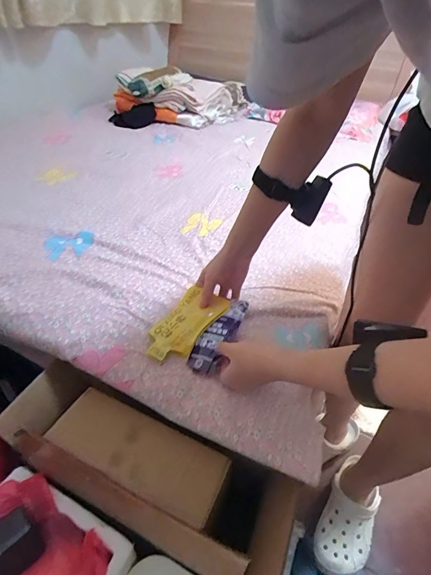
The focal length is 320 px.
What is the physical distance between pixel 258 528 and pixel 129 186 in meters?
0.90

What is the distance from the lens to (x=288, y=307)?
0.61m

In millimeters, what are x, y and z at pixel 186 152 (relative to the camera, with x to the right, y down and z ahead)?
(-119, -545, 1296)

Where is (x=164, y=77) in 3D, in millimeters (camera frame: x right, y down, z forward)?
(-242, -998, 1524)

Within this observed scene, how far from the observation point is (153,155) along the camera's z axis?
49.01 inches

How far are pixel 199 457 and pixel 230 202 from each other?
2.287ft

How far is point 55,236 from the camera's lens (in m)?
0.75

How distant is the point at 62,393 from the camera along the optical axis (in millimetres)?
550

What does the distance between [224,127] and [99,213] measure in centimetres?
100.4

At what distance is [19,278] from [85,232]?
0.20 metres

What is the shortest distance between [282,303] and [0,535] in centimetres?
53.4

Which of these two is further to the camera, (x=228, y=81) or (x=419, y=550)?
(x=228, y=81)

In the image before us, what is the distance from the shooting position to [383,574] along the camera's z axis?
683 mm

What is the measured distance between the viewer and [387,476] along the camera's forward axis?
642 mm

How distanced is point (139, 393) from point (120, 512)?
0.17 metres

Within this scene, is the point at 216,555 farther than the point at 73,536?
No

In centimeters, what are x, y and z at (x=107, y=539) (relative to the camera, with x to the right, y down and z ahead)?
(-14.8, 34.3, 43.8)

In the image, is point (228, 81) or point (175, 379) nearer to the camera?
point (175, 379)

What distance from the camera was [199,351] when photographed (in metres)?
0.52

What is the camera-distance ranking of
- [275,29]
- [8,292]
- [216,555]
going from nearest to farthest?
[275,29], [216,555], [8,292]

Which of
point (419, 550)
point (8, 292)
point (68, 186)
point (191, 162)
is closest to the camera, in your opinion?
point (8, 292)

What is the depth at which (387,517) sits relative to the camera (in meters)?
0.77

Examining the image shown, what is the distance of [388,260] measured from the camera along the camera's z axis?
1.815 feet
